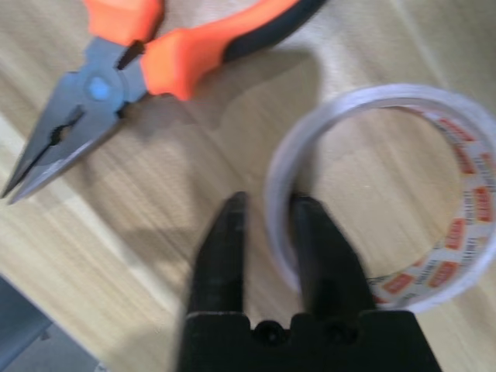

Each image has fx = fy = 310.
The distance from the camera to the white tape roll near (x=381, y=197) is 117 mm.
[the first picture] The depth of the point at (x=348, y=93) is 103 mm.
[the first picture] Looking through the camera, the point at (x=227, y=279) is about 80 mm away.
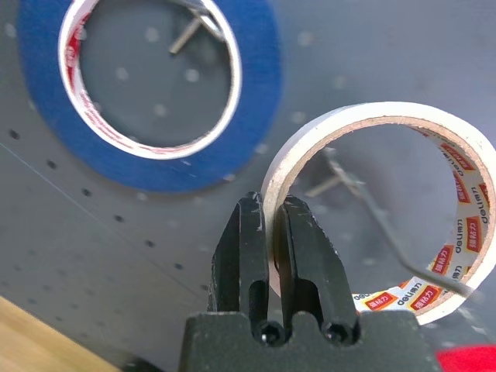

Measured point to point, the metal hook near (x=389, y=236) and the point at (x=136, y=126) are 154 mm apart.
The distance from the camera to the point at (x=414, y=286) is 135 mm.
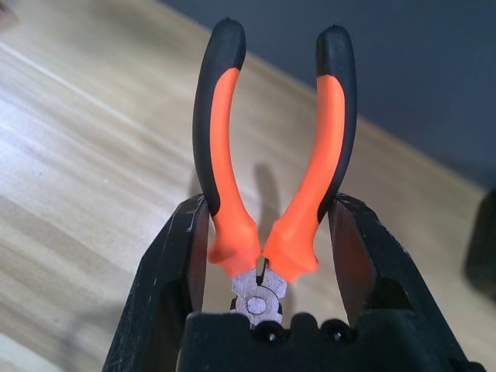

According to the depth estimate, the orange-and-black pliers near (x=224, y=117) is 107 mm from the camera.
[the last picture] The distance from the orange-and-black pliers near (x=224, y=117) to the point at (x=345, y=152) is 44 mm.
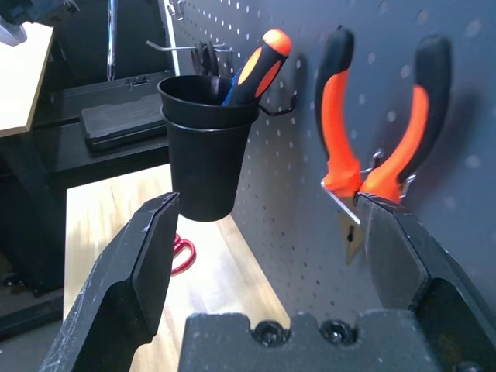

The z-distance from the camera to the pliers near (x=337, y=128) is 158 mm.
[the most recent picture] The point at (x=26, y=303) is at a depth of 1093 mm.
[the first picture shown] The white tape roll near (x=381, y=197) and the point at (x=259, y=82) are 63 mm apart.
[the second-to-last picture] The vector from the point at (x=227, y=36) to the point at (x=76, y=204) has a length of 142 mm.
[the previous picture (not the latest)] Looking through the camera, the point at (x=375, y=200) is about 216 mm away.
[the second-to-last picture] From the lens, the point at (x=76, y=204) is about 186 mm away.
